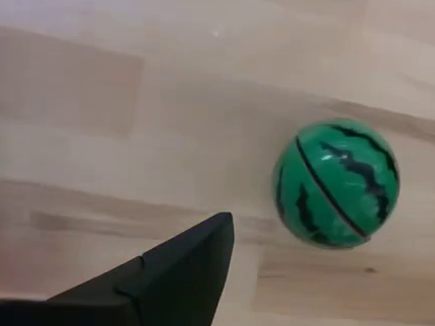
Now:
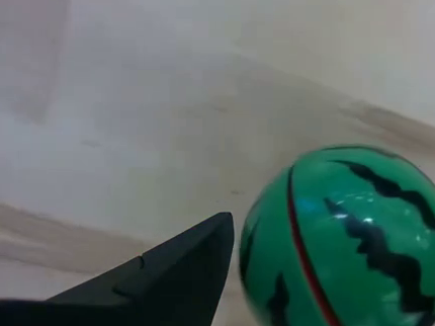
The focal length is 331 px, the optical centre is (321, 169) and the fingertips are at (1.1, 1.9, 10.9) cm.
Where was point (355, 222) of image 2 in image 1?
[339, 151]
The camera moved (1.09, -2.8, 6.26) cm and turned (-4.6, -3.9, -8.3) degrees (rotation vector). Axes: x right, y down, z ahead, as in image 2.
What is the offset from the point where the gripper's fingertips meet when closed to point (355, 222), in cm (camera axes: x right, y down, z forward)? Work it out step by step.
Match in image 1: (339, 151)
Lens distortion: small
Without the rotation = (339, 151) rotated by (4.6, 3.9, 8.3) degrees = (366, 129)
Disparity in y = 129 - 222 = -93 px
Pixels from centre = 129 - 169 = -40 px
Depth = (focal length * move down - pixels from centre * move ahead) / disparity = (331 * (-2.8) - (-40) * 6.26) / (-93) = (-926.8 - (-250.4)) / (-93) = -676.4 / (-93) = 7.3 cm
Right of the camera = (x - centre x) * depth / focal length = (355 - 321) * 7.3 / 331 = 0.7 cm
Down from the camera = (y - centre y) * depth / focal length = (222 - 169) * 7.3 / 331 = 1.2 cm
Offset = (right, down, depth) - fingertips = (0.7, 1.2, 7.3) - (1.1, 1.9, 10.9) = (-0.4, -0.7, -3.6) cm
If I closed now, would that point be between the fingertips? no
